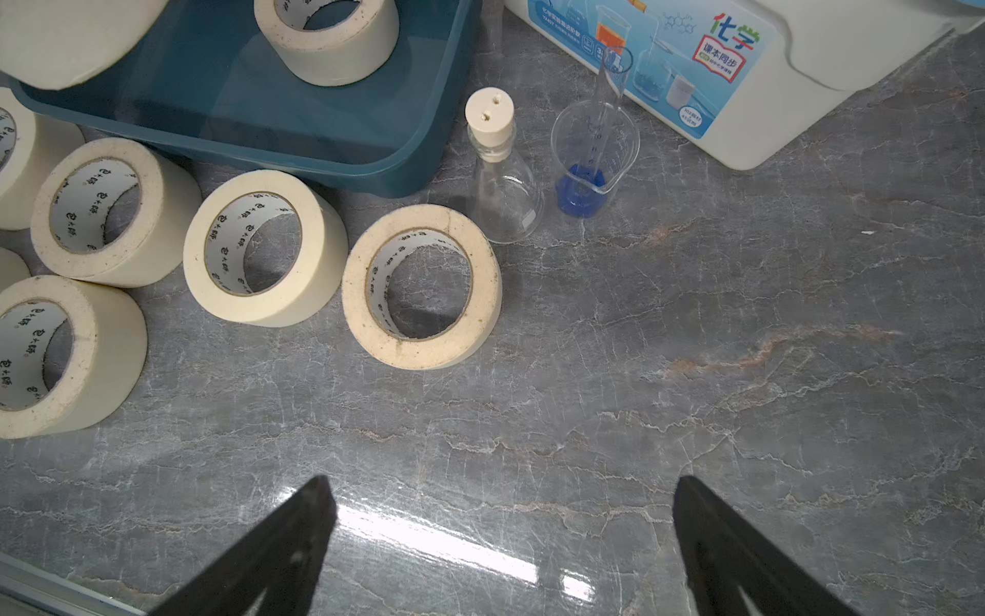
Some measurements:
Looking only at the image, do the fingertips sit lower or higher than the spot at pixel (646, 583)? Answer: higher
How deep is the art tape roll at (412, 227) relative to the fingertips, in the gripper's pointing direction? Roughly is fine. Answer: 20 centimeters
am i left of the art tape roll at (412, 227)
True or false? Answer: false
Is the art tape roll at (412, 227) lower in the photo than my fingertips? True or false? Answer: false
